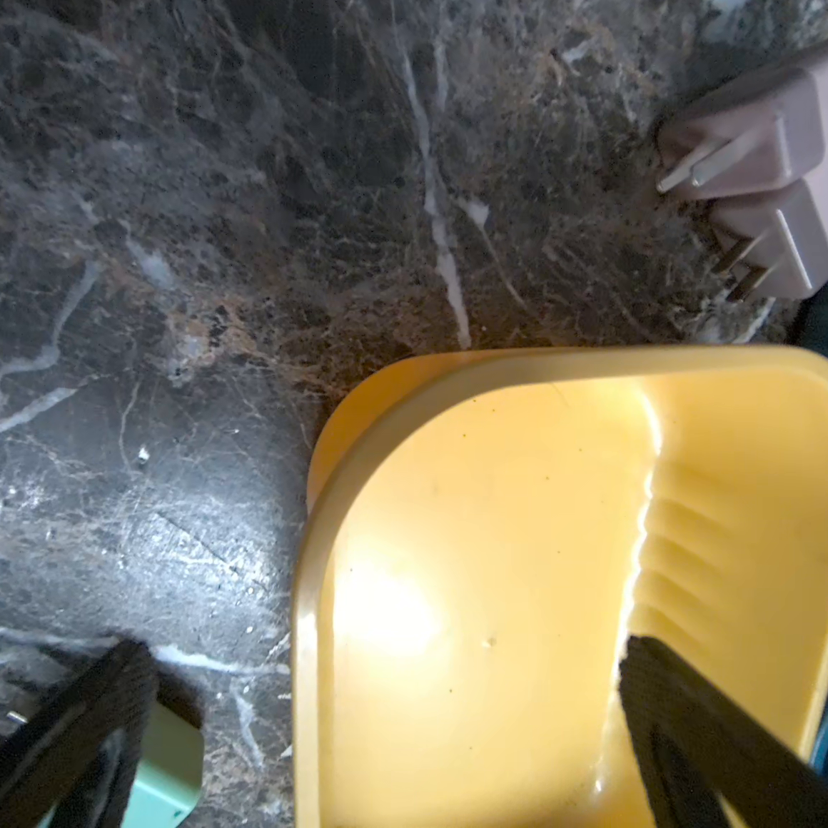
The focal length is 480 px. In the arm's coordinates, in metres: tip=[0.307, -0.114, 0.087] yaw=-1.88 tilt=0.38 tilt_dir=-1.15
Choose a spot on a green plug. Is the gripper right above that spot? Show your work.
Green plug: at (170, 773)
Spot straight below the gripper: (323, 508)
Gap right in the image ~ -0.052 m
Gap up in the image ~ -0.068 m
Image right, in the arm's axes = (cos(yaw), sin(yaw)) = (cos(-1.88), sin(-1.88)) = (-0.304, -0.953)
Image up, in the arm's axes = (-sin(yaw), cos(yaw)) = (0.953, -0.304)
Move = gap right * image right + gap up * image up = -0.052 * (-0.304, -0.953) + (-0.068) * (0.953, -0.304) = (-0.049, 0.070) m
Target = tip + move = (0.307, -0.114) + (-0.049, 0.070) = (0.258, -0.044) m
Length of the move = sqrt((-0.049)**2 + 0.070**2) = 0.085 m
Lined up (within 0.02 m)? 0.085 >= 0.02, so no
